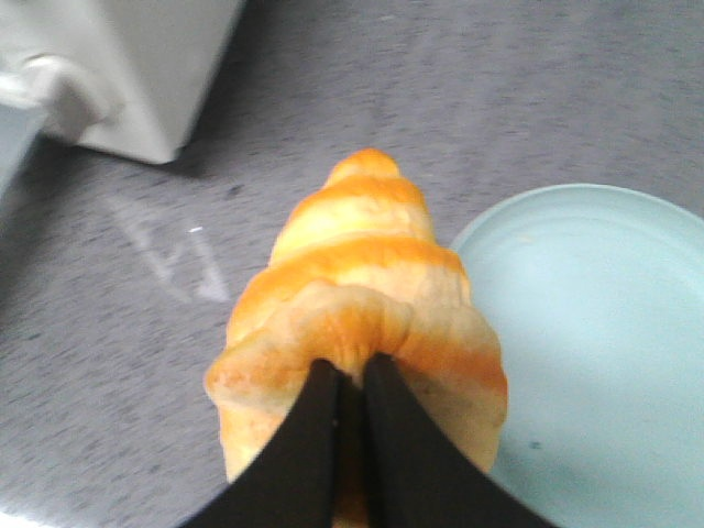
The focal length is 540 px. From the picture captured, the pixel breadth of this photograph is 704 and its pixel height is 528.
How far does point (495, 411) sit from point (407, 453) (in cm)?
5.9

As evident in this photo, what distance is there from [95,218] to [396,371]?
0.246 m

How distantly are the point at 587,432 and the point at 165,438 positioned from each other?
20.4 centimetres

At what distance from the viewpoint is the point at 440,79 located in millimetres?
356

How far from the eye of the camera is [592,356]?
283 mm

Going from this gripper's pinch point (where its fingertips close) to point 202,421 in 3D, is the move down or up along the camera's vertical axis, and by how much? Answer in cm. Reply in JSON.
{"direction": "down", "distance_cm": 4.9}

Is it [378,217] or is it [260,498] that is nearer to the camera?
[260,498]

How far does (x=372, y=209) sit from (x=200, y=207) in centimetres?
18.5

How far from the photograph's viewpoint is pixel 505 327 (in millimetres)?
285

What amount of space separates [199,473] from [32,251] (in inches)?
5.75

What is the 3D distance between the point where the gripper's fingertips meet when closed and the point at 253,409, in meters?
0.024

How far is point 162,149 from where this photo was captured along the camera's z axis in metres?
0.268

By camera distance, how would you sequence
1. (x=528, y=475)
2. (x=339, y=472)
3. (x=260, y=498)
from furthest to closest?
(x=528, y=475) → (x=339, y=472) → (x=260, y=498)

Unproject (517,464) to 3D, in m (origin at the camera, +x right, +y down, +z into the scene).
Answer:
(0.077, 0.101, 0.258)

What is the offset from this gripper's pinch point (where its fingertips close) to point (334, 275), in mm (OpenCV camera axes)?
(-6, -26, 10)

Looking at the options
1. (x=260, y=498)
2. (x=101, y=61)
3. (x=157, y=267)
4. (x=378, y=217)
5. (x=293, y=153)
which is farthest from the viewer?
(x=293, y=153)

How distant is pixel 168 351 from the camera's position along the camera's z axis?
271mm

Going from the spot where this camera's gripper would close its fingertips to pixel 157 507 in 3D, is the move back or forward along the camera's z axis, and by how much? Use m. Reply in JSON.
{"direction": "forward", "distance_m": 0.126}

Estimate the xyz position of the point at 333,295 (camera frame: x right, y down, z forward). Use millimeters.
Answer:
(-5, 10, 121)

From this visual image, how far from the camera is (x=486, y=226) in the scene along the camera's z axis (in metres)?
0.287

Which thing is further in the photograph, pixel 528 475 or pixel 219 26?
pixel 219 26

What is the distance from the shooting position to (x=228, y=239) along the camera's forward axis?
0.977ft

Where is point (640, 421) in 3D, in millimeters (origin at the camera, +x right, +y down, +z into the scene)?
(142, 85, 272)

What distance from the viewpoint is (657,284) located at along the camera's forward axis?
30.1 cm

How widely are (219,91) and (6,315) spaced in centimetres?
17.2

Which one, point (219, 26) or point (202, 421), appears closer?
point (202, 421)

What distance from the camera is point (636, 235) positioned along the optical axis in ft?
1.002
